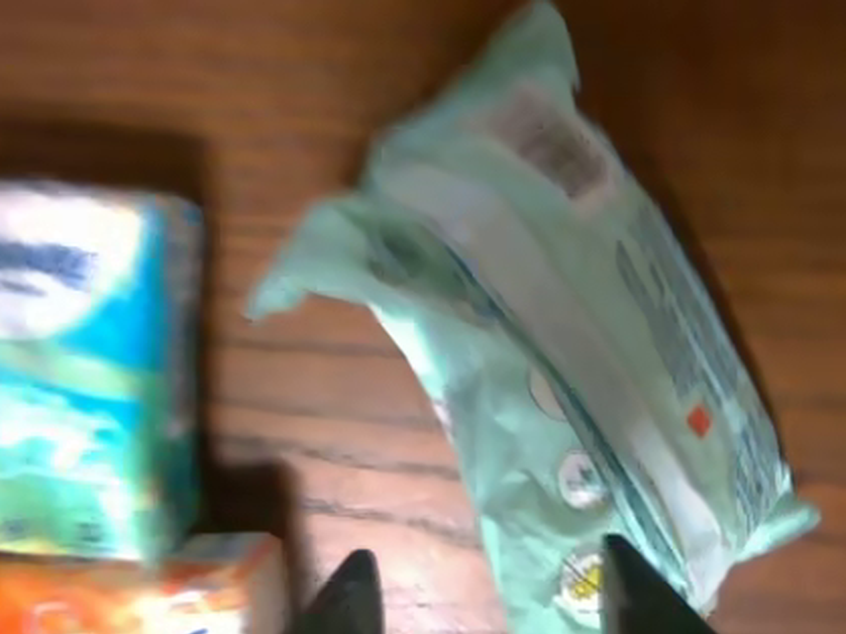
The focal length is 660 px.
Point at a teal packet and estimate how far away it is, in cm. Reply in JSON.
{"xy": [499, 241], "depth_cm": 13.0}
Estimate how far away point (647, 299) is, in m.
0.138
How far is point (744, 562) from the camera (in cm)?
16.1
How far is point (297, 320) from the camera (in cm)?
15.2
